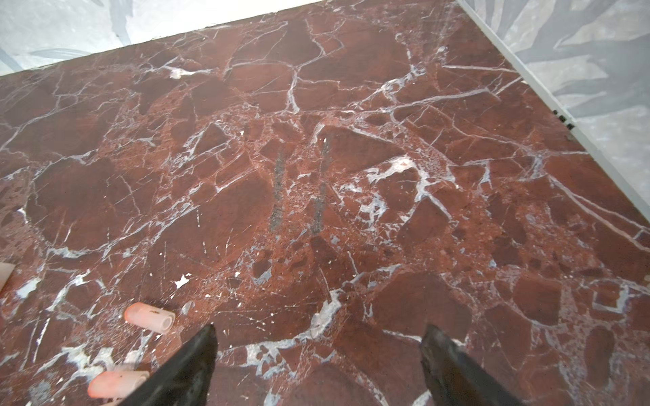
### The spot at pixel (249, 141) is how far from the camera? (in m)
0.272 meters

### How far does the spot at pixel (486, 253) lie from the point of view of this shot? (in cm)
19.4 centimeters

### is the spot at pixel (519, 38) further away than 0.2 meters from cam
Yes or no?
yes

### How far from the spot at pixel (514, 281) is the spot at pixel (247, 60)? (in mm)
397 millimeters

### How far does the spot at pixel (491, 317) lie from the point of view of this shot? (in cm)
17.4 centimeters

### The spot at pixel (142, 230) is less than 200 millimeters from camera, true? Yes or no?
no

